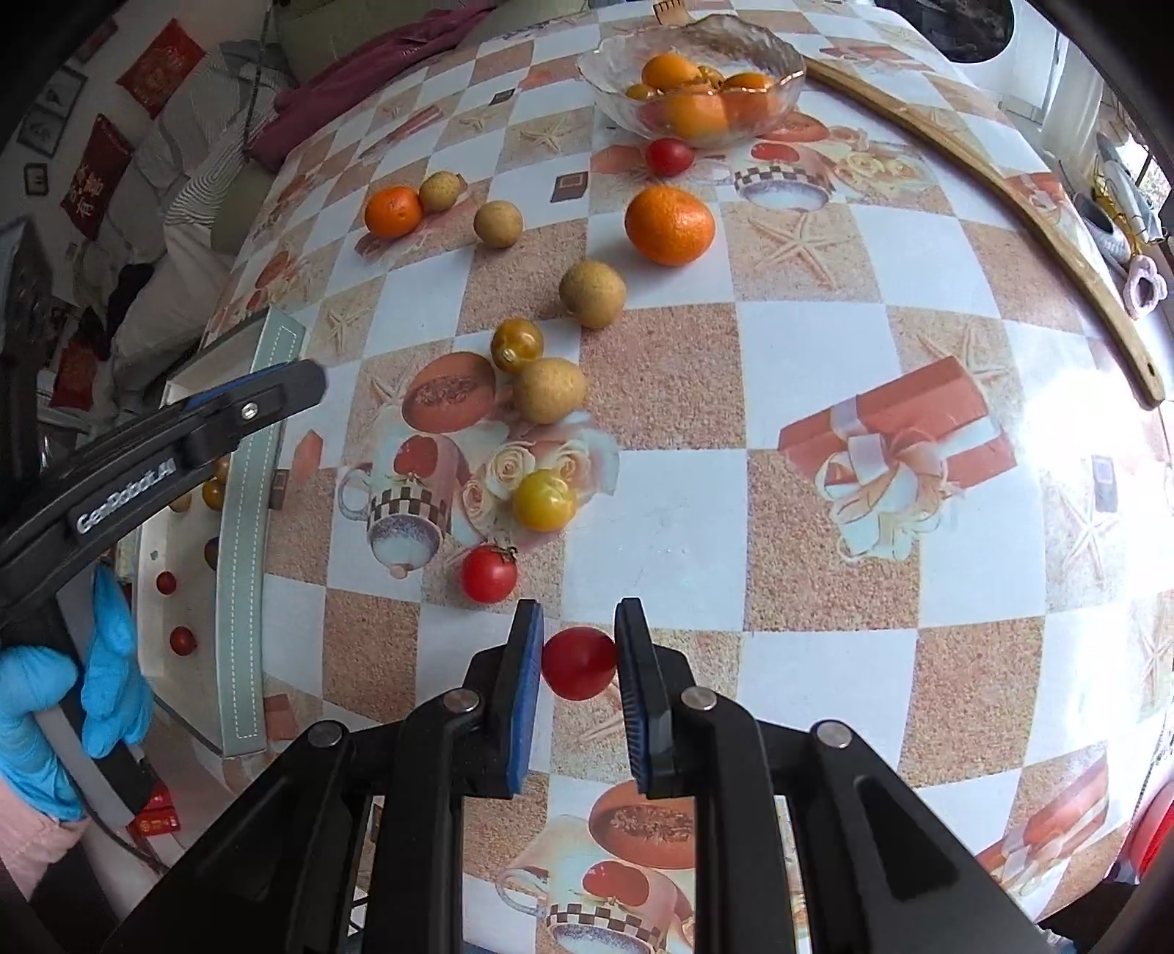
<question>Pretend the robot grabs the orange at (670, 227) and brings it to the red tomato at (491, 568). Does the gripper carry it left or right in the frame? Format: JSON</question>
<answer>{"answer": "left"}</answer>
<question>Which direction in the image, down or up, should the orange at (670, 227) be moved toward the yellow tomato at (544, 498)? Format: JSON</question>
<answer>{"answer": "down"}</answer>
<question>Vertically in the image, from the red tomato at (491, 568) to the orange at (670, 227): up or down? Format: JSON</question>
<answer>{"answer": "up"}</answer>
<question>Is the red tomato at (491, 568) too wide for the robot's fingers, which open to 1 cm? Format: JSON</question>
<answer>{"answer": true}</answer>
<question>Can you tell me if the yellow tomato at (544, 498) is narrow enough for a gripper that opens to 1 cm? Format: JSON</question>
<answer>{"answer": false}</answer>
